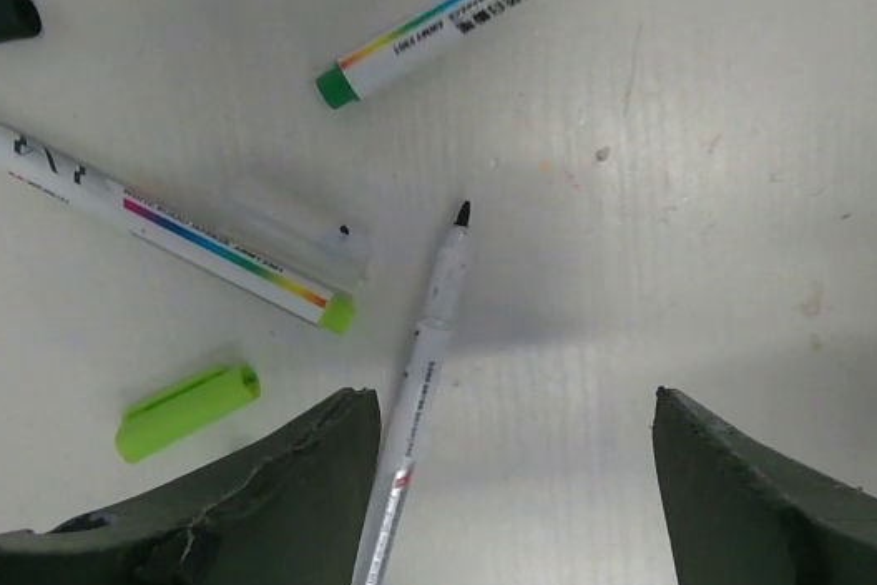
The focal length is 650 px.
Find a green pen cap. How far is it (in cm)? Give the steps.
Location: (185, 408)
Endpoints: (116, 443), (253, 372)
Apparent span = √((253 − 116)² + (443 − 372)²) = 154 px
Real span ≈ 4.3 cm
Depth = focal length × real span / apparent span = 650 × 4.3 / 154 = 18.1 cm
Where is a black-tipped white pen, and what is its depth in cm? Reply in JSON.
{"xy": [447, 283], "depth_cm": 18.7}
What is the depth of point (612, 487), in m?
0.213
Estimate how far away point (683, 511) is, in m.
0.120
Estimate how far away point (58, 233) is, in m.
0.172
